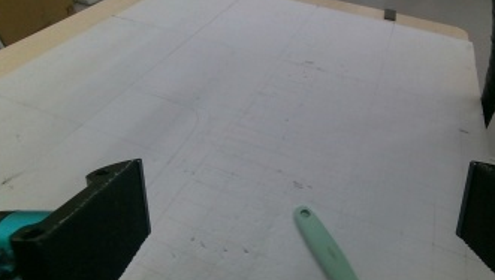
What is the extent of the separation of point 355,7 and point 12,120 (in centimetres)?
53.0

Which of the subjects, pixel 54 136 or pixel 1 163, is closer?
pixel 1 163

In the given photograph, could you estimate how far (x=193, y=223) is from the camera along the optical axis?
24.4cm

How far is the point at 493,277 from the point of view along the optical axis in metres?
0.214

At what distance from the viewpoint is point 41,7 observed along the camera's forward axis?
5.560 ft

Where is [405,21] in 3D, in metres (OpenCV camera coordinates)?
(0.268, -0.199, 0.536)

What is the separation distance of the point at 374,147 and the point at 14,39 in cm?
180.1

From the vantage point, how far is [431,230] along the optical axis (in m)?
0.242

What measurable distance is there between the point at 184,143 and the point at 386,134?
200mm

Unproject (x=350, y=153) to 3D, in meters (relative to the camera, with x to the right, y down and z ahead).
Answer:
(0.098, 0.013, 0.301)

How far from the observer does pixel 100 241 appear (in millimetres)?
73

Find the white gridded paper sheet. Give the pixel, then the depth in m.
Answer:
(253, 102), 0.354 m

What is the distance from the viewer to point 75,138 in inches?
12.11

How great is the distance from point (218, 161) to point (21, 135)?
0.182m

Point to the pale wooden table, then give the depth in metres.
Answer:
[1,66], 0.393 metres

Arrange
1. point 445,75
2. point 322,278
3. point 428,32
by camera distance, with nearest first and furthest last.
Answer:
point 322,278
point 445,75
point 428,32

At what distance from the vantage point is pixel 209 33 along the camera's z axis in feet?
1.516

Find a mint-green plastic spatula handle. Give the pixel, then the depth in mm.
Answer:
[335,265], 215 mm

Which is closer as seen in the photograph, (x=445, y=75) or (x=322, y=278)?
(x=322, y=278)

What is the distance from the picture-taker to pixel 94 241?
0.072 metres
